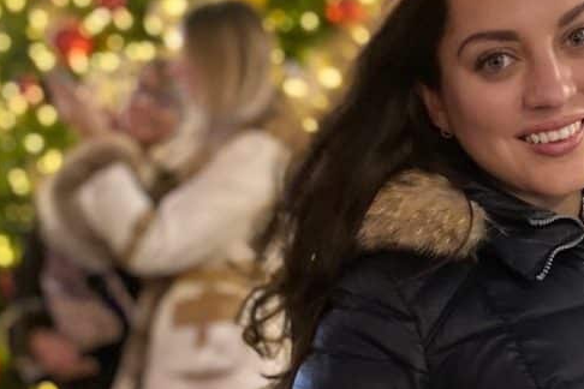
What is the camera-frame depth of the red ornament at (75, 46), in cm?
605.5
